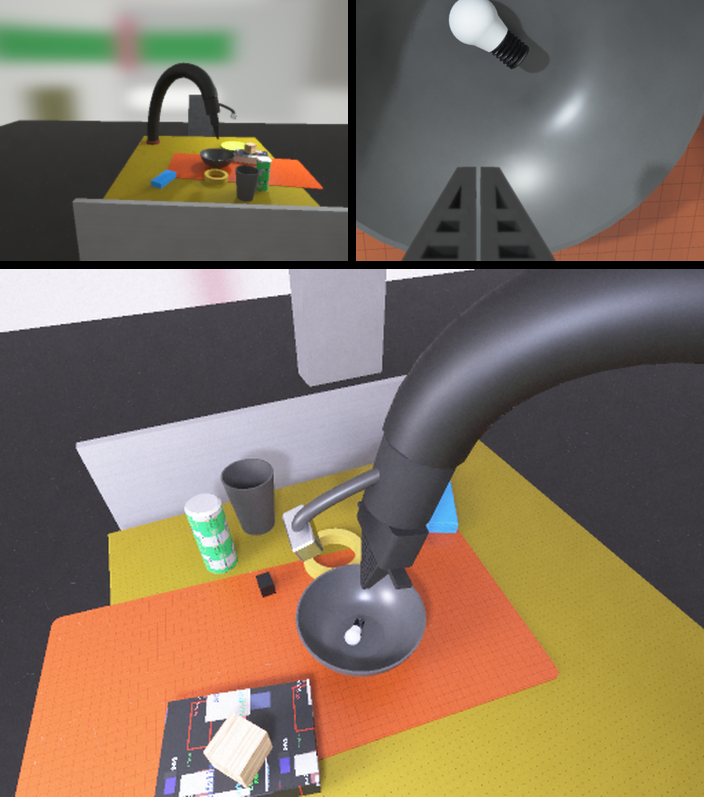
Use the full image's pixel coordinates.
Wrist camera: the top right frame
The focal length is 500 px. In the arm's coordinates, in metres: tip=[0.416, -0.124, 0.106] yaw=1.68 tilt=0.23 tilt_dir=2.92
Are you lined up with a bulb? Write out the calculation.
Bulb: at (486, 29)
Where the gripper would land: (457, 42)
Error right in the picture ~ 0.012 m
Error up in the picture ~ 0.011 m
Picture right, in the arm's axes = (cos(yaw), sin(yaw)) = (cos(1.68), sin(1.68)) = (-0.109, 0.994)
Picture up, in the arm's axes = (-sin(yaw), cos(yaw)) = (-0.994, -0.109)
Move = error right * picture right + error up * picture up = 0.012 * (-0.109, 0.994) + 0.011 * (-0.994, -0.109) = (-0.012, 0.011) m
New position = tip + move = (0.416, -0.124) + (-0.012, 0.011) = (0.404, -0.113) m
Distance to move = sqrt((-0.012)**2 + 0.011**2) = 0.016 m
Lined up (within 0.02 m)? 0.016 < 0.02, so yes
